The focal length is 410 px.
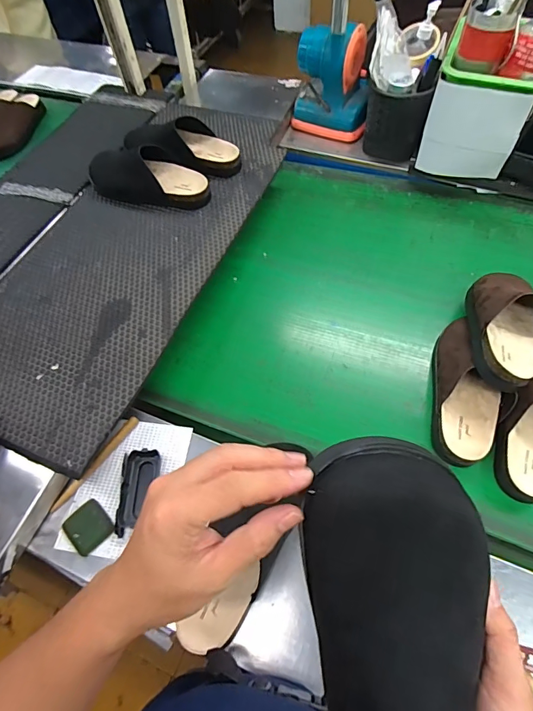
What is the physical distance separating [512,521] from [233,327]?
0.566 m

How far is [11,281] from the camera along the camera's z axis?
30.86 inches

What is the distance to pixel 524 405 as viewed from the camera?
0.596 m

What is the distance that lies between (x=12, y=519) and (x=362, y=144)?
1.066m

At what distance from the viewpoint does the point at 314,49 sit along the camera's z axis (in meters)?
0.943

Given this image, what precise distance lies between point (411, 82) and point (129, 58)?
27.38 inches

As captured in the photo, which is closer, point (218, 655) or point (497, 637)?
point (497, 637)

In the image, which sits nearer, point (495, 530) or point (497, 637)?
point (497, 637)

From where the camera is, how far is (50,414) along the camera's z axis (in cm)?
64.1

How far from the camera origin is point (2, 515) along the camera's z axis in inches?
22.85

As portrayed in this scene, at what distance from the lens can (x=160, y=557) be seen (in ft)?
0.712

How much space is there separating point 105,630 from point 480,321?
630 millimetres

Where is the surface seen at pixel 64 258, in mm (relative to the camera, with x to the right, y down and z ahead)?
(-400, -192, 806)

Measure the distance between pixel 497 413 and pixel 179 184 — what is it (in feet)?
2.437

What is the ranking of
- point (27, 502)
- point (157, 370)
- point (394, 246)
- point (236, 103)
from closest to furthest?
point (27, 502), point (157, 370), point (394, 246), point (236, 103)

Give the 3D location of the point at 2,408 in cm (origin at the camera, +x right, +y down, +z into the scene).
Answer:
(-42.3, 8.5, 65.3)

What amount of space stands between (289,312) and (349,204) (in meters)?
0.342

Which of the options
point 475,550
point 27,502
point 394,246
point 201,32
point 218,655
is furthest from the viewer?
point 201,32

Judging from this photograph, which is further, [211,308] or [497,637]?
[211,308]

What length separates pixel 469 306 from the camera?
2.298ft

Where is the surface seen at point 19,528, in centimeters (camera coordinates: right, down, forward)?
(-34.4, 24.2, 56.7)

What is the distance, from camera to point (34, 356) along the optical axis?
0.695m

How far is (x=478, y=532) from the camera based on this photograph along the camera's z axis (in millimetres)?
237
